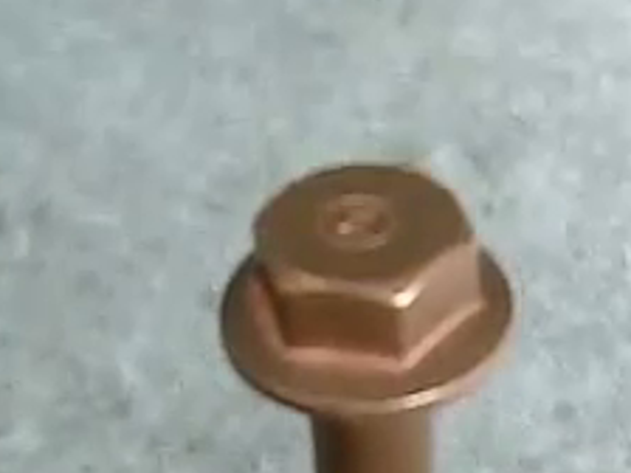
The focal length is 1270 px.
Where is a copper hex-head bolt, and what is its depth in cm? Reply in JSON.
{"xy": [370, 302], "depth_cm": 9.6}
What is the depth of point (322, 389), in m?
0.100
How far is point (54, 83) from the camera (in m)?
0.335
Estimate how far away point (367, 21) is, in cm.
40.2
